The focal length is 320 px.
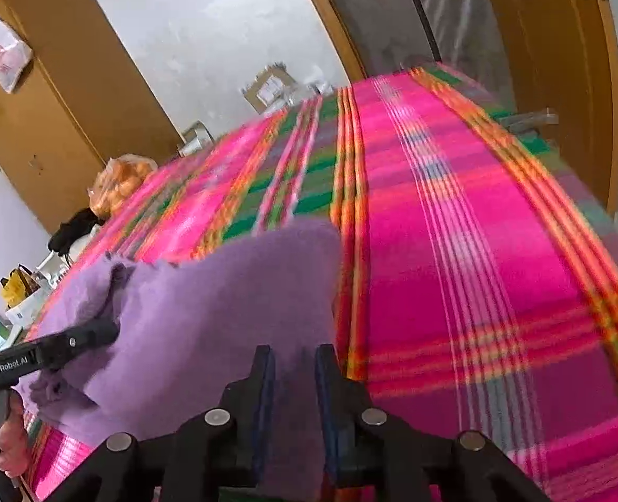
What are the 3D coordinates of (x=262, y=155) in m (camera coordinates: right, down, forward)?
(-0.067, -0.139, 0.451)

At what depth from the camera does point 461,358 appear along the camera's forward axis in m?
0.125

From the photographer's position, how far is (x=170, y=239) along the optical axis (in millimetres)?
362

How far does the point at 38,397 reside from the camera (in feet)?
0.617

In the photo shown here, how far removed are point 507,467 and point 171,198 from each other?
0.547m

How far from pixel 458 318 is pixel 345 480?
10.2 cm

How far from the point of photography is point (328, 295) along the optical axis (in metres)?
0.160

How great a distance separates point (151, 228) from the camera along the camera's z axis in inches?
16.96

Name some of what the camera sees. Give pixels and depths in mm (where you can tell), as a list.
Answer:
- garment (219,300)
- wardrobe (51,111): 940 mm

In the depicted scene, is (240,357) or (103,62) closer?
(240,357)

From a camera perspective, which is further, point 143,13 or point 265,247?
point 143,13

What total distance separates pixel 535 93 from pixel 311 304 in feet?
4.940

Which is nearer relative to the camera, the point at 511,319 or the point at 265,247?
the point at 511,319

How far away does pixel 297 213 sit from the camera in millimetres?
276

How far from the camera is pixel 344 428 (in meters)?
0.074

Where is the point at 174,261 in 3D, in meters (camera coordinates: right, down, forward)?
(-0.137, 0.010, 0.308)

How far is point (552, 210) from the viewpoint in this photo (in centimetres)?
15.9

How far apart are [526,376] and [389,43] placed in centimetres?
171.8
